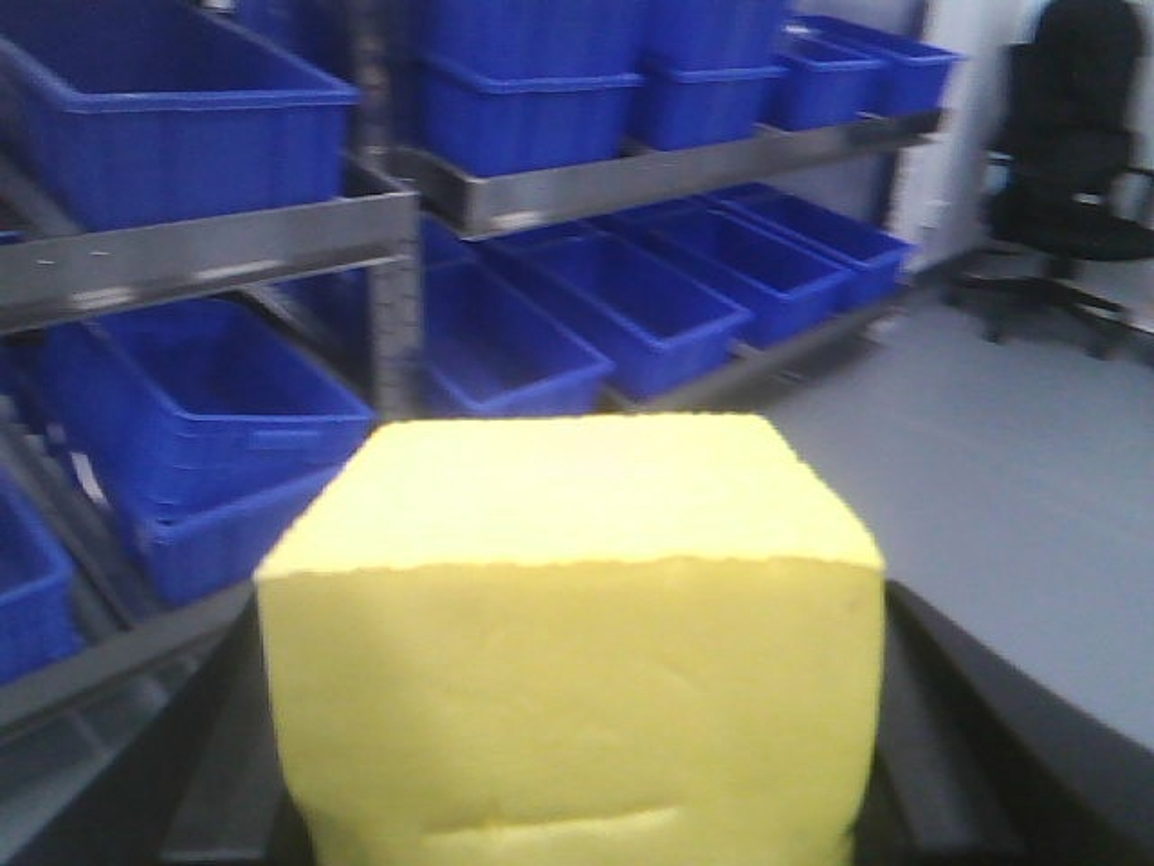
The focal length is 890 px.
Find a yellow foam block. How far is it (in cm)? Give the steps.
Position in the image: (572, 632)
Edge pixels: (262, 639), (884, 639)
Span in pixels = 884 - 262 = 622 px
Real span ≈ 5.9 cm
Distance from the camera = focal length * real span / span in pixels = 890 * 5.9 / 622 = 8.4 cm
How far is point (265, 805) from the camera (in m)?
0.081
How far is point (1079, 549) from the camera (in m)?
1.902
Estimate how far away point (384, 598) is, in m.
0.080
